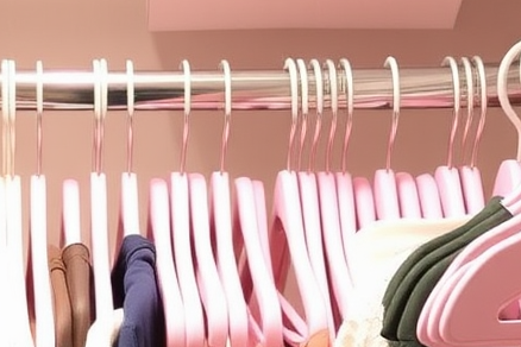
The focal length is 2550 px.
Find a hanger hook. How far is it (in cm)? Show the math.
Position in the image: (506, 98)
Edges: (513, 45), (518, 163)
Span in the image = sqrt((518 - 513)^2 + (163 - 45)^2) = 118 px
True span ≈ 8.8 cm
Distance from the camera = focal length * true span / span in the image = 2550 * 8.8 / 118 = 190.2 cm
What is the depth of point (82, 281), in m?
1.991
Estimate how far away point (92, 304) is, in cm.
198.7
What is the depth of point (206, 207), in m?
2.057
